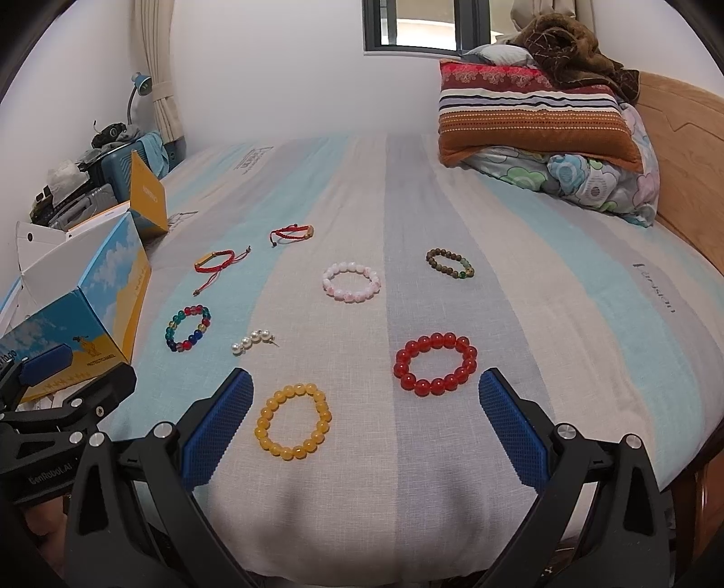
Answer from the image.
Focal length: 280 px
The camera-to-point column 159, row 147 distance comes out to 90.9 cm.
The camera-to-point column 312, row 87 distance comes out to 96.5 cm.
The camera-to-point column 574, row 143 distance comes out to 52.6 cm.
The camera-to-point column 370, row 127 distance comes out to 108.7 cm.
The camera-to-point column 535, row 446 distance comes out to 6.2 cm.
